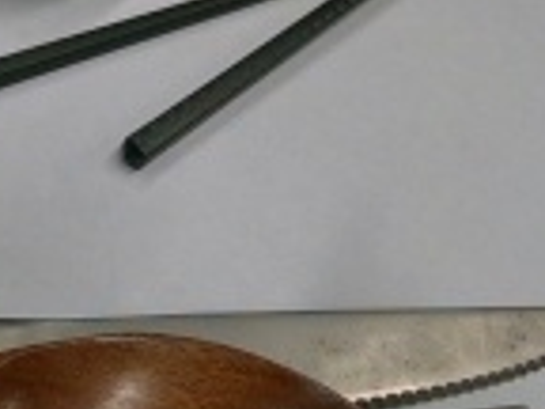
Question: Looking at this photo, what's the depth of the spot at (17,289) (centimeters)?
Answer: ~14.4 centimeters.

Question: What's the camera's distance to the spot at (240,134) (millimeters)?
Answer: ~181 millimeters.

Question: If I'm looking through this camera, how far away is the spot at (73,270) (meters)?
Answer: ~0.150 meters.

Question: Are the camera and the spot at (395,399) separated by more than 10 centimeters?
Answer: Yes.

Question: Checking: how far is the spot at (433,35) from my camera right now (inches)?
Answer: ~8.6 inches.

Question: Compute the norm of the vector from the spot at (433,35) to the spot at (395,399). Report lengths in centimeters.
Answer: ~10.5 centimeters.

